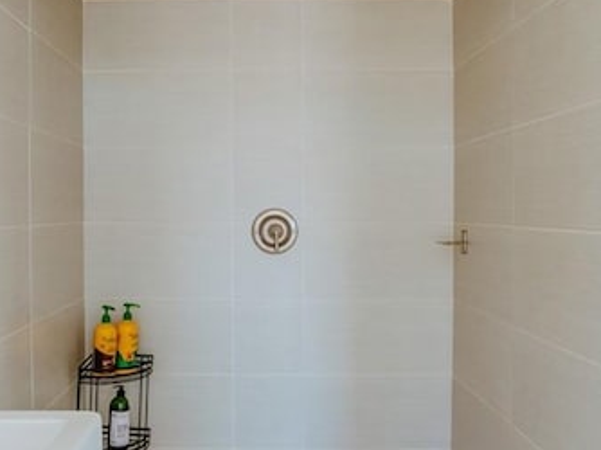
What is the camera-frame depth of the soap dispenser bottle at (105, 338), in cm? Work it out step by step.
Edges: (105, 304), (105, 372)
Real size across the line of sight: about 24.0 cm
Apparent size = 372 - 304 = 68 px
Focal length: about 590 px
Depth = focal length * real size / apparent size = 590 * 24.0 / 68 = 208.2 cm
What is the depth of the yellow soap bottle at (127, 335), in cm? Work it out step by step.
Edges: (128, 302), (127, 369)
Real size across the line of sight: about 23.9 cm
Apparent size = sqrt((128 - 127)^2 + (369 - 302)^2) = 67 px
Depth = focal length * real size / apparent size = 590 * 23.9 / 67 = 210.5 cm
